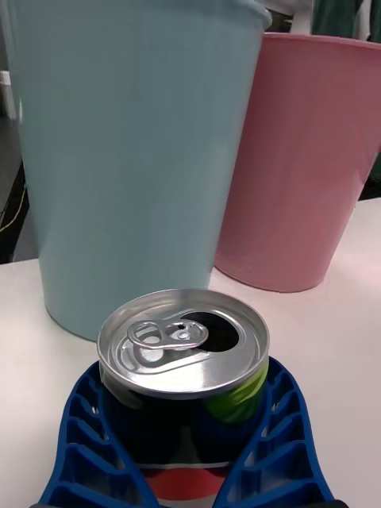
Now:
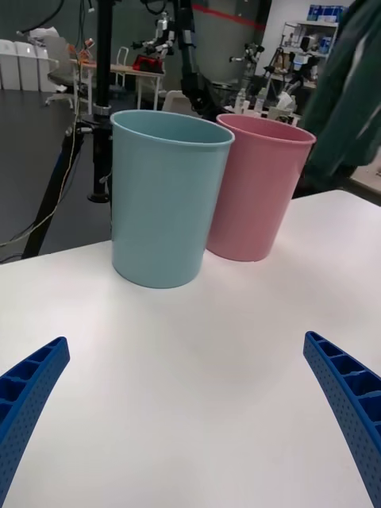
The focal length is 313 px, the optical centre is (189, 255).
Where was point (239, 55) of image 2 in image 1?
hidden
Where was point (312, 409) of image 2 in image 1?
out of view
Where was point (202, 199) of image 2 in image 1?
[197, 151]
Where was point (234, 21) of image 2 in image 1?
hidden
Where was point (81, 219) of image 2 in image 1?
hidden
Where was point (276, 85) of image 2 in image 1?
hidden
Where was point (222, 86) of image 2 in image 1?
hidden
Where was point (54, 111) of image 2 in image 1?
hidden
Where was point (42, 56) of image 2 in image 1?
hidden
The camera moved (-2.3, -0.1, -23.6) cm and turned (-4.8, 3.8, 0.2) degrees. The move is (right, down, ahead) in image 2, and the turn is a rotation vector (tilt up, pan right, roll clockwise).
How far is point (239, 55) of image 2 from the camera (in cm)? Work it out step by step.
Same point in image 1: hidden, so can't triangulate
Depth by eye: about 736.0 cm
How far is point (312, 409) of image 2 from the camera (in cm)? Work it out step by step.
Same point in image 1: out of view, so can't triangulate
Depth by eye: about 34.2 cm
